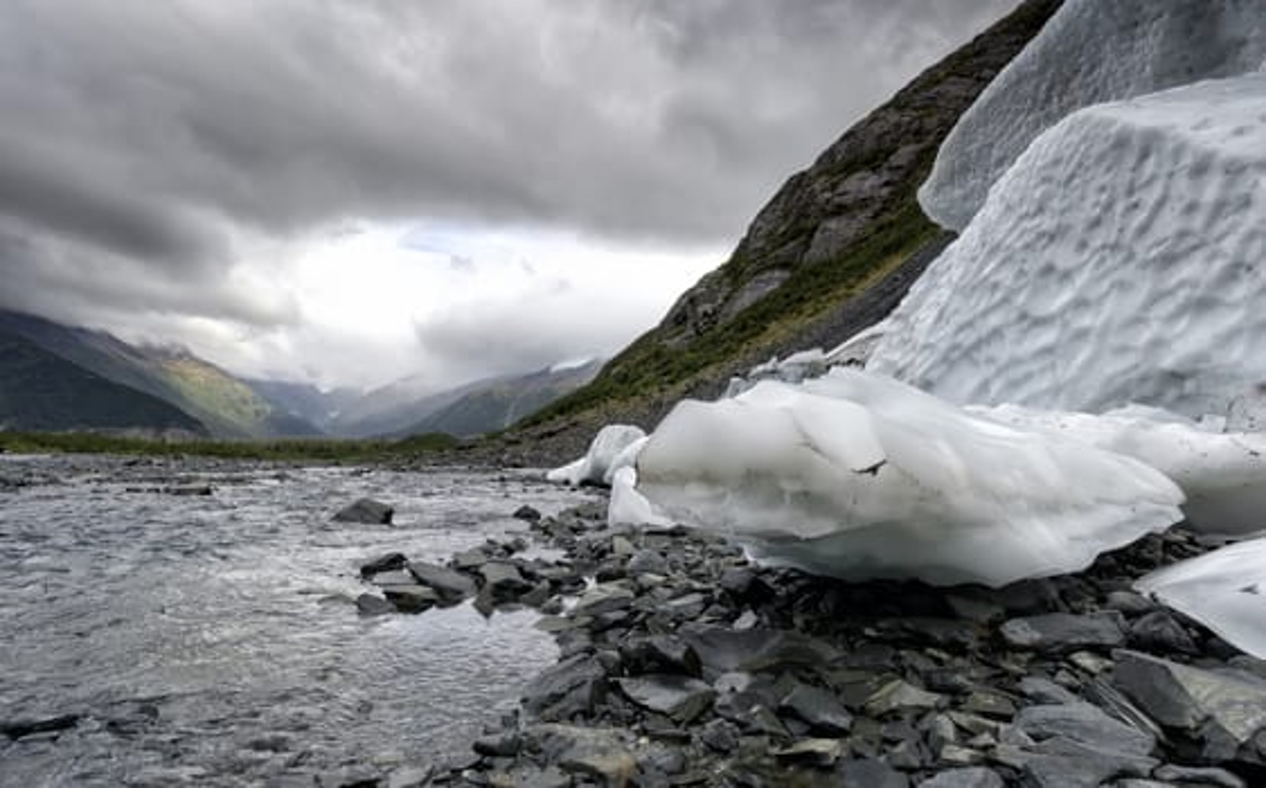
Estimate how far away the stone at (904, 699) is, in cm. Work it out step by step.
Edges: (865, 706), (942, 697)
True size ≈ 36.9 cm
Size in the image = √((942 − 865)² + (706 − 697)²) = 78 px
Focal length ≈ 710 px
Distance = focal length × true size ÷ size in the image = 710 × 36.9 ÷ 78 = 335.9 cm
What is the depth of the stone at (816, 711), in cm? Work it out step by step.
Edges: (789, 691), (851, 728)
True size ≈ 33.6 cm
Size in the image = √((851 − 789)² + (728 − 691)²) = 72 px
Distance = focal length × true size ÷ size in the image = 710 × 33.6 ÷ 72 = 331.3 cm
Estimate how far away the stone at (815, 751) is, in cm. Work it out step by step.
Edges: (775, 752), (844, 755)
True size ≈ 29.2 cm
Size in the image = √((844 − 775)² + (755 − 752)²) = 69 px
Distance = focal length × true size ÷ size in the image = 710 × 29.2 ÷ 69 = 300.5 cm
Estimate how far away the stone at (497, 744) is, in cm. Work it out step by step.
Edges: (473, 744), (521, 744)
True size ≈ 21.9 cm
Size in the image = 521 − 473 = 48 px
Distance = focal length × true size ÷ size in the image = 710 × 21.9 ÷ 48 = 323.9 cm
